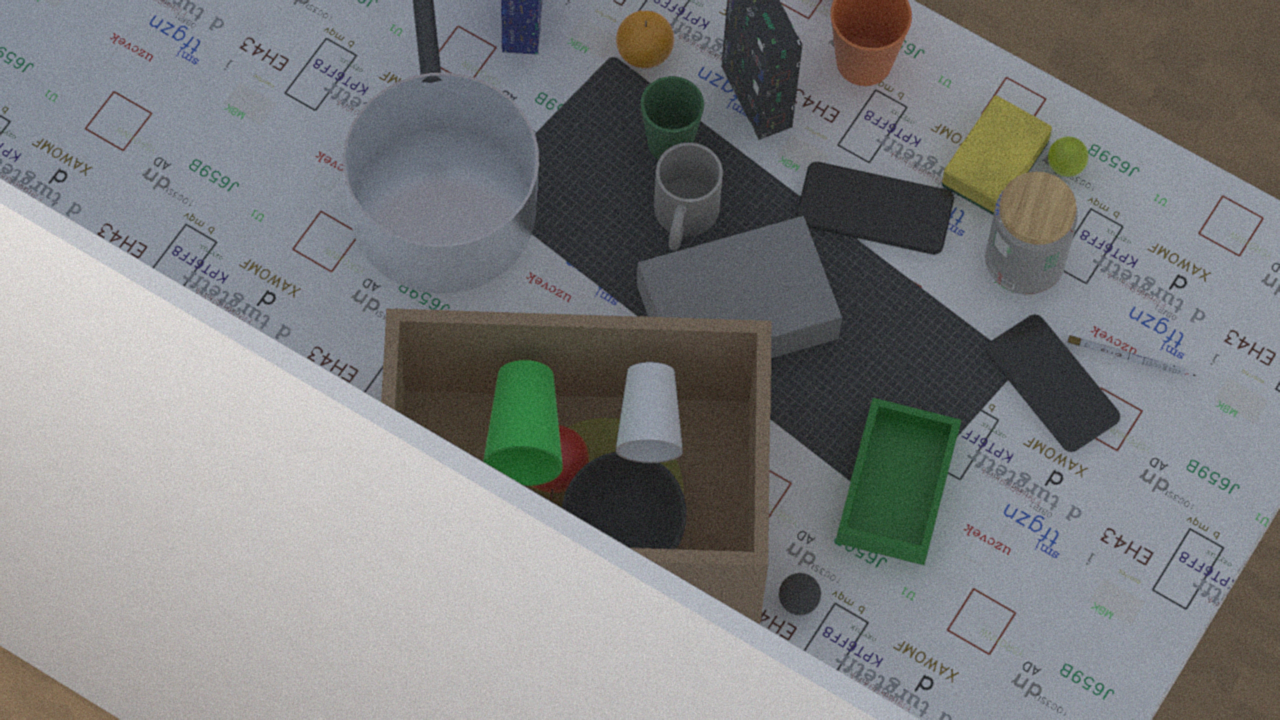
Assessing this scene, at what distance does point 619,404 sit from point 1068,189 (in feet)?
1.66

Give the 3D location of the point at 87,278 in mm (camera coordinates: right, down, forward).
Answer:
(-496, -73, 3674)

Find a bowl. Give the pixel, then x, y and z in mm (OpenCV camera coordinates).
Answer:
(629, 502), at (-11, 143, 4101)

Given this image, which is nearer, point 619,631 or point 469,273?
point 619,631

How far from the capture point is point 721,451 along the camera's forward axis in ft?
13.65

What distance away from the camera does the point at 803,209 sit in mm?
4271

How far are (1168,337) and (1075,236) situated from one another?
14.7cm

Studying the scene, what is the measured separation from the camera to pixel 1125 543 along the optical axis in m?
4.13

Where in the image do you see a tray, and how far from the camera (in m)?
[898, 481], 4.151 m

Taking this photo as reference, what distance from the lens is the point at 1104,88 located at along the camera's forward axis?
531.5cm

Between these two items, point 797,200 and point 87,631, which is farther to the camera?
point 87,631

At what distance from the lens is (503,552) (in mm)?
3645

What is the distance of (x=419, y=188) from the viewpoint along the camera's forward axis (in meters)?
4.28

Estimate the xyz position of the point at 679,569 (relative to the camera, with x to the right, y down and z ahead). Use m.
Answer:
(0.038, 0.202, 3.944)

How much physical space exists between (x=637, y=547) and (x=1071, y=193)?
0.57 metres

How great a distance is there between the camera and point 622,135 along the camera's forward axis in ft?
14.15

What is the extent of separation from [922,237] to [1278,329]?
0.38m

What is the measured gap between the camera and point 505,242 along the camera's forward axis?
13.703 feet

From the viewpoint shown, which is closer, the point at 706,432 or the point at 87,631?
the point at 706,432
